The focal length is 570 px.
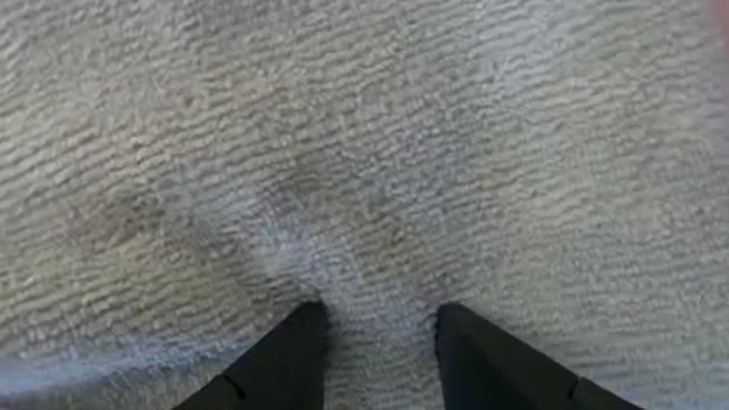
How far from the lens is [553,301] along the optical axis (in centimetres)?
11.1

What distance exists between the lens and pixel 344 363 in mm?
106

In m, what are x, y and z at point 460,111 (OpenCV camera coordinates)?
(0.017, -0.017, 0.106)

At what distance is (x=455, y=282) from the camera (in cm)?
10.8

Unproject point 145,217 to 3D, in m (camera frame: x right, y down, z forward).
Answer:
(-0.038, 0.002, 0.097)

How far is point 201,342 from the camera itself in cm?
10.0

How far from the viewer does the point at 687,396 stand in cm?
11.6

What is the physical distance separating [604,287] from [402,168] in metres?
0.046

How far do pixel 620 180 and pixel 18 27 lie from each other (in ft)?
0.364

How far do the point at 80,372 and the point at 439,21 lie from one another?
0.290 feet

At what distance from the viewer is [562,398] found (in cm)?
6.9

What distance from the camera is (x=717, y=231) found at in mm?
114

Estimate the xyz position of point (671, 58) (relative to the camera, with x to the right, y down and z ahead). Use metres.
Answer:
(0.057, -0.027, 0.110)

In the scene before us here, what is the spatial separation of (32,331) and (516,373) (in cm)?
7.8

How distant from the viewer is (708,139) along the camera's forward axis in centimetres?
11.2

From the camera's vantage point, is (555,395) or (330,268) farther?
(330,268)

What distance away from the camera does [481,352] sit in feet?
0.273

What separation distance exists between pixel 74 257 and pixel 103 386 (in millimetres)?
23

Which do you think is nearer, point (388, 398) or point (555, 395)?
point (555, 395)

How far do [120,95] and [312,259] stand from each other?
44mm
